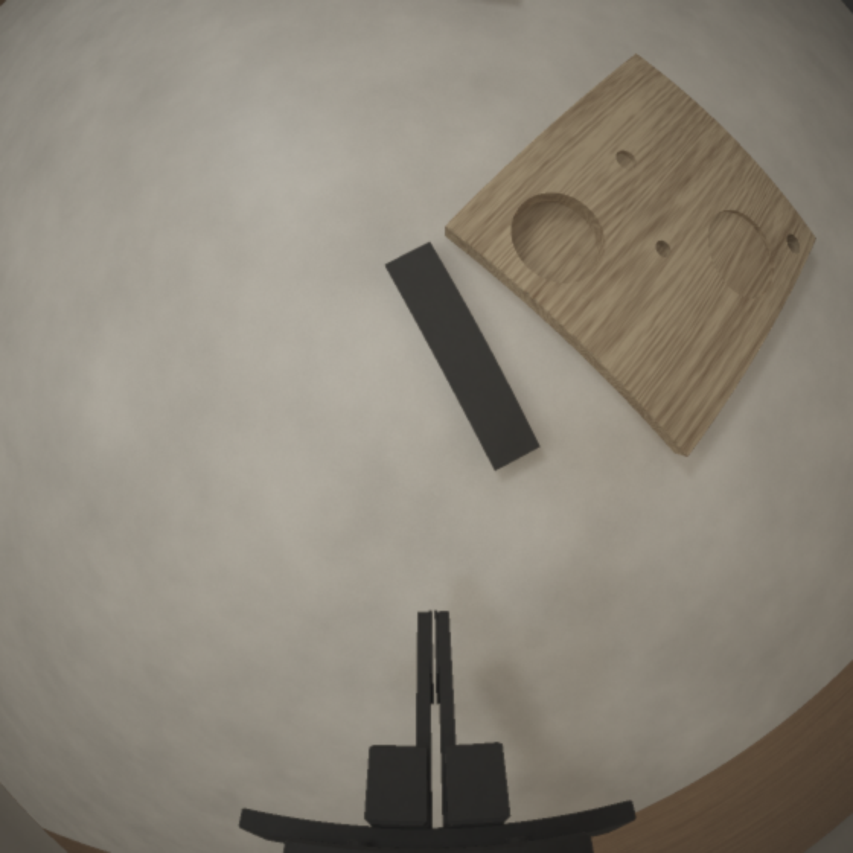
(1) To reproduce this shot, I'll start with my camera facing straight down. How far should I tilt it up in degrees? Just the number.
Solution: 5
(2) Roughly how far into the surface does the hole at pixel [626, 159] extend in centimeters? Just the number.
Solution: 0.3
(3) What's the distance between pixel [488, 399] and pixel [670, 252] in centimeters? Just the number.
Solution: 9.8
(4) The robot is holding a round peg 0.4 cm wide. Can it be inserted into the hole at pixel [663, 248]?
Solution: Yep.
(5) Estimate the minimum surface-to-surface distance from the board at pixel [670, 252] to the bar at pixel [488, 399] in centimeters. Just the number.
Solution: 0.7
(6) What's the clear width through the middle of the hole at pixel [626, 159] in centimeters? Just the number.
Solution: 1.0
